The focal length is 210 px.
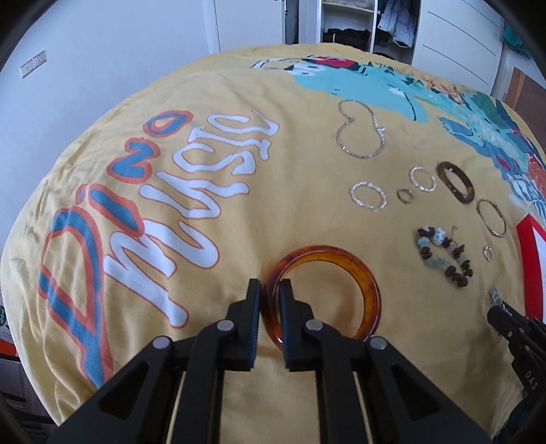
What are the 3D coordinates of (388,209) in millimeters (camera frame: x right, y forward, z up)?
(115, 180, 20)

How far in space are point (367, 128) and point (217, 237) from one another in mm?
257

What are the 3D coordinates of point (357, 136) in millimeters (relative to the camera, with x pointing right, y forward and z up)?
(119, 247, 127)

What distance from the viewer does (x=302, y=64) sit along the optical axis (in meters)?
0.470

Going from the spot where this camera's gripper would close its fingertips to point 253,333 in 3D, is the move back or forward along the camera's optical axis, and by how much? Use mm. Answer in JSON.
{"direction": "back", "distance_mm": 52}

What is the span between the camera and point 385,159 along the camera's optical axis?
0.223 metres

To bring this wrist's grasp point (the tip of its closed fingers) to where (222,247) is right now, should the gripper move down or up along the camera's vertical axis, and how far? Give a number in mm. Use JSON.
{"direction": "up", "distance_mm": 22}

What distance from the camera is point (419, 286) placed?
13.5cm

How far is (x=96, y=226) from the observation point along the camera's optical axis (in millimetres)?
166

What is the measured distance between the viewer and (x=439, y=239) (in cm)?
15.8

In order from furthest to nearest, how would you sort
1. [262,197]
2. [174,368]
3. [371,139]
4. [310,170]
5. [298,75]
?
[298,75]
[371,139]
[310,170]
[262,197]
[174,368]

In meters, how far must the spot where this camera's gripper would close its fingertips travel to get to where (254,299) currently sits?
0.031

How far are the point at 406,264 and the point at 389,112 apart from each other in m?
0.299

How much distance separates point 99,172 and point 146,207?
158 mm

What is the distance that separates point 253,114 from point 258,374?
12.06 inches

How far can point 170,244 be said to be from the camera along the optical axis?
0.155 meters

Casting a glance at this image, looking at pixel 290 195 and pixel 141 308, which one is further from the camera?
pixel 290 195

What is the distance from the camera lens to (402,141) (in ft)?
0.796

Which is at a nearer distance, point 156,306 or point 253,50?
point 156,306

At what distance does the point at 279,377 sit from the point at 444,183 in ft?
0.954

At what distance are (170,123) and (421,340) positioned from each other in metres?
0.411

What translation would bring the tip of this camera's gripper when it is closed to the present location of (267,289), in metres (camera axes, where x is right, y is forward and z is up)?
(-0.001, -0.012, 0.000)

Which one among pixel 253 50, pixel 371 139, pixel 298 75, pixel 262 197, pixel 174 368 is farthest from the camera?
pixel 253 50

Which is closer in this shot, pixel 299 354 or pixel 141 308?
pixel 299 354

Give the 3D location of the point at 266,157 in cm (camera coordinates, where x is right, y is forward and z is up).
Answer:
(-0.4, 21.8, 7.8)

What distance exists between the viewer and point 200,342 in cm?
6.6

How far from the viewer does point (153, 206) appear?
177mm
